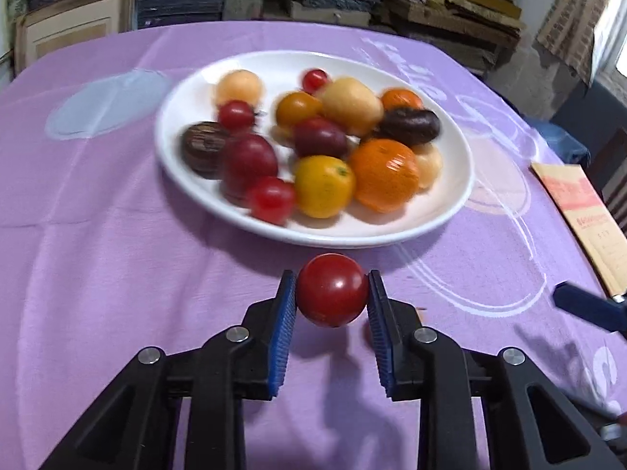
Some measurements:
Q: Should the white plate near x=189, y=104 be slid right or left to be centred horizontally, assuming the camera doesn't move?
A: right
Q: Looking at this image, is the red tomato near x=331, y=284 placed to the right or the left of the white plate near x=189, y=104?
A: right
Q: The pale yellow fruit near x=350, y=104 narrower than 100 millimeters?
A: yes
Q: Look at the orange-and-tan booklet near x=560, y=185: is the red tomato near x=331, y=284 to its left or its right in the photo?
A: left
